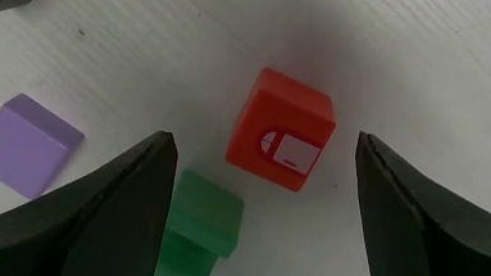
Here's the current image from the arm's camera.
Q: Suppose a robot labels objects in order along a horizontal pass, and the purple block seen at 27,144 gets an earlier label than the red block seen at 283,129. Did it start at the right or left?
A: Left.
Q: Held up as a printed transparency and seen from its reverse side, which side of the green stepped block seen at 201,234 would the purple block seen at 27,144 be on, right or left?
A: Right.
Q: Measuring distance in pixels from the image's bottom edge, which of the red block seen at 283,129 or the green stepped block seen at 201,234 is closer?
A: The green stepped block.
Q: A person stands across from the camera looking straight at it. To that person, is the green stepped block seen at 201,234 on the left or right side of the red block seen at 283,129?
A: Right.
